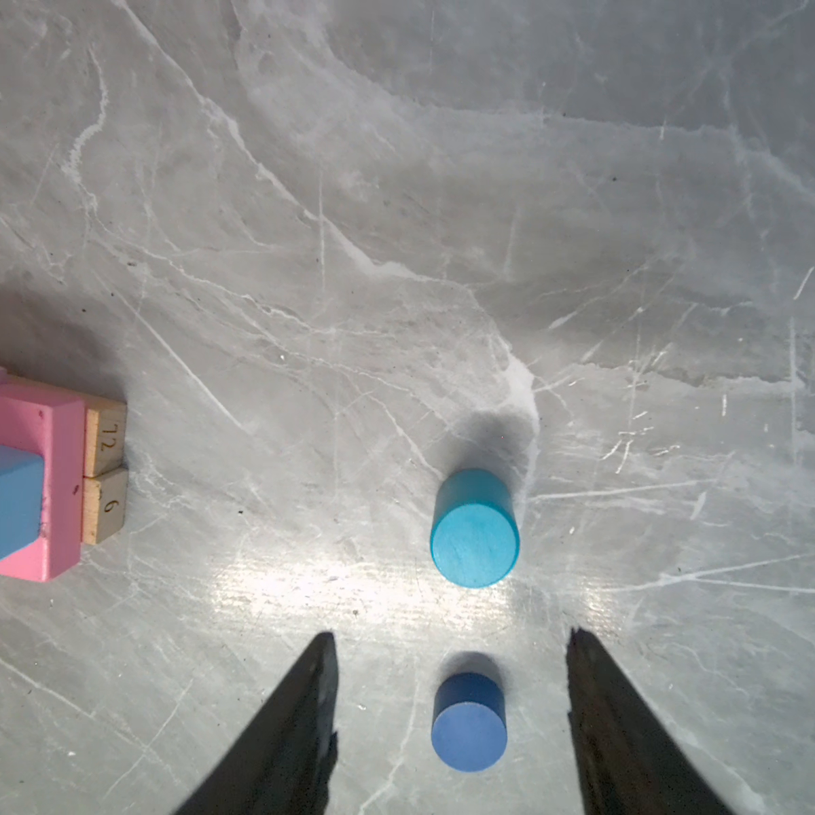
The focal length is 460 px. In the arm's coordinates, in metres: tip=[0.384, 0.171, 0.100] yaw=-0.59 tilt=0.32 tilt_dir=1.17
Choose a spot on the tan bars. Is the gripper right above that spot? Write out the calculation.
Tan bars: at (106, 469)
Spot straight below the gripper: (459, 532)
Offset right in the picture: about -0.135 m
Offset up in the picture: about 0.012 m
Picture right, in the arm's axes = (cos(yaw), sin(yaw)) = (cos(-0.59), sin(-0.59)) = (0.831, -0.556)
Picture up, in the arm's axes = (-sin(yaw), cos(yaw)) = (0.556, 0.831)
Move = offset right * picture right + offset up * picture up = -0.135 * (0.831, -0.556) + 0.012 * (0.556, 0.831) = (-0.106, 0.085) m
Target = tip + move = (0.384, 0.171) + (-0.106, 0.085) = (0.278, 0.256) m
Distance to move = sqrt((-0.106)^2 + 0.085^2) = 0.136 m
Lined up (within 0.02 m)? 0.136 >= 0.02, so no
